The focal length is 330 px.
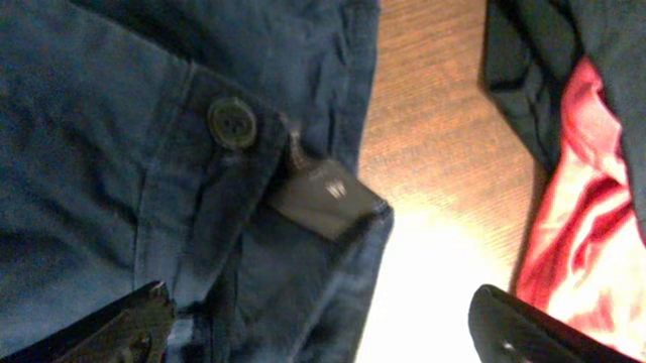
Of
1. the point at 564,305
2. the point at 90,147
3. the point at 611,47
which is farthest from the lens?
the point at 564,305

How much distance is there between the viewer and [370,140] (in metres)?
0.182

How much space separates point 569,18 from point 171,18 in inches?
8.55

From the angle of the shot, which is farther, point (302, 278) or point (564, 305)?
point (564, 305)

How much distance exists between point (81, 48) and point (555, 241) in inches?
10.96

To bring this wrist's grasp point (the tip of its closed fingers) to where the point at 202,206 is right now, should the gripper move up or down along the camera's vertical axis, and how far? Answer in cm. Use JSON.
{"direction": "up", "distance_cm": 2.2}

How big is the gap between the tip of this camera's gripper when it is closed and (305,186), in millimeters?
85

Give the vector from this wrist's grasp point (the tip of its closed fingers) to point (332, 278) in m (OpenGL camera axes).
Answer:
(0.007, -0.018, -0.080)

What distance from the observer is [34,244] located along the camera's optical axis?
5.89 inches

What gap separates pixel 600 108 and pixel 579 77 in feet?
0.068

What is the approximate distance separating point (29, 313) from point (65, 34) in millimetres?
129

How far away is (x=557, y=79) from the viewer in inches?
7.57

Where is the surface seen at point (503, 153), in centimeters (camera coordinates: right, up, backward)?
(11.3, 1.6, -20.0)

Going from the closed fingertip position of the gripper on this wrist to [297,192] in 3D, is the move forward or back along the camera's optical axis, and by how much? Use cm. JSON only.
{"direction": "forward", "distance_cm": 7.8}

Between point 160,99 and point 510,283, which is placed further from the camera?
point 510,283

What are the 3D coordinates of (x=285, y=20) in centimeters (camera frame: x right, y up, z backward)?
(-1.8, 8.3, -16.9)

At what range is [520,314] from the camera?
0.073m

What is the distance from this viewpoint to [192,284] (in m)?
0.161

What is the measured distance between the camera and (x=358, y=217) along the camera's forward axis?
0.178 meters

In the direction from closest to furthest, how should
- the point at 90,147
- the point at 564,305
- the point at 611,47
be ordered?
the point at 90,147 → the point at 611,47 → the point at 564,305

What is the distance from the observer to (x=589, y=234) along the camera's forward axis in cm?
20.3

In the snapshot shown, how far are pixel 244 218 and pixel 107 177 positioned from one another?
67 millimetres

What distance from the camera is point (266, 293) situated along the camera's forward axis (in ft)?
0.566

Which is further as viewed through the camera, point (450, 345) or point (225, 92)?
point (450, 345)

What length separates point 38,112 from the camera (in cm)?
14.8

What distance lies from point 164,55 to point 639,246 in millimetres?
306

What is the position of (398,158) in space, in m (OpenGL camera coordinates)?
(0.044, 0.012, -0.186)
